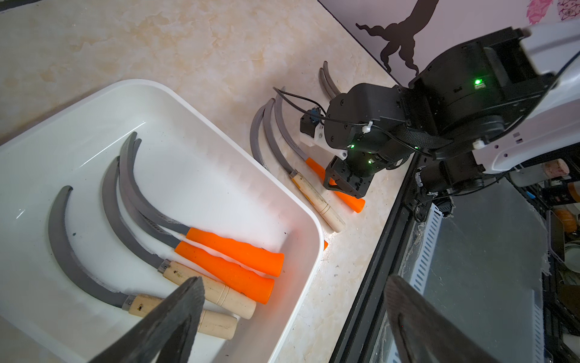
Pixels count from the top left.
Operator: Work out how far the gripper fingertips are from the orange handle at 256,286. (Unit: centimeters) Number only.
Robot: 21.6
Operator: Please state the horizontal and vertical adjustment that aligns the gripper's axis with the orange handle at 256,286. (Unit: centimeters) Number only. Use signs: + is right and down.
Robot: (-4.9, 17.1)
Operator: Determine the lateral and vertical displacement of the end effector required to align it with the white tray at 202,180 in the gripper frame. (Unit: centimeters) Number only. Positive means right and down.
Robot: (-14.2, 6.7)
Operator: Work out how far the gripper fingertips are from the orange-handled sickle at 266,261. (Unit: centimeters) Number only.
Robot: 21.9
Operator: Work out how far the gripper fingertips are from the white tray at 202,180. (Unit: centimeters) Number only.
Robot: 27.1
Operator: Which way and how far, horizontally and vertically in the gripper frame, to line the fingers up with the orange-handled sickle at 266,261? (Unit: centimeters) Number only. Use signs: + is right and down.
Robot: (-3.7, 15.6)
